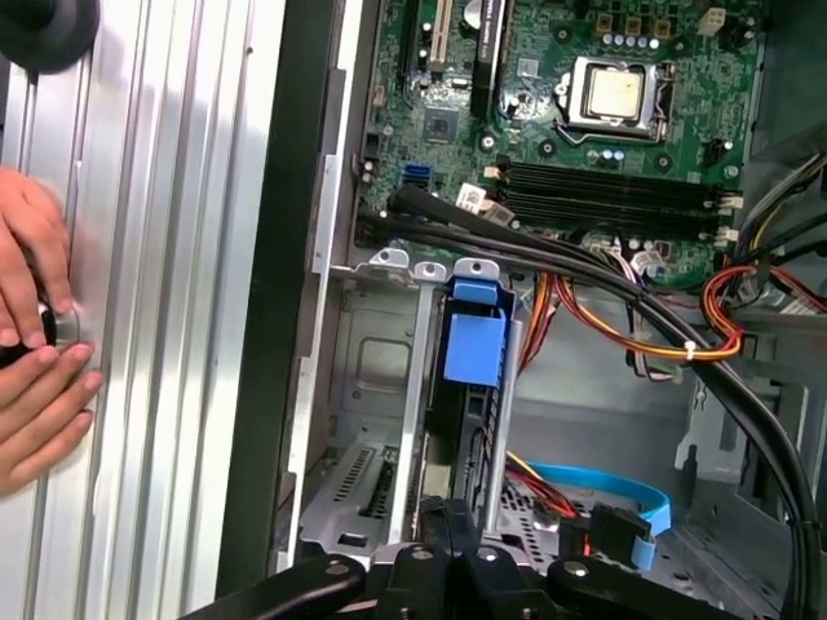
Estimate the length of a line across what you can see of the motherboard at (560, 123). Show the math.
Actual size ≈ 24.6 cm
Edges: (370, 98), (746, 148)
Size in the image = √((746 − 370)² + (148 − 98)²) = 379 px
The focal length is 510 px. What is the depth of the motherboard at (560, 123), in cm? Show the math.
Depth = focal length × actual size ÷ size in the image = 510 × 24.6 ÷ 379 = 33.1 cm
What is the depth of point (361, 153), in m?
0.333
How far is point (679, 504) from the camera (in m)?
0.346
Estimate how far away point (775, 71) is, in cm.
32.0
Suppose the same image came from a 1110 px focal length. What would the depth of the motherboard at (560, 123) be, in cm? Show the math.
Depth = focal length × actual size ÷ size in the image = 1110 × 24.6 ÷ 379 = 72.0 cm
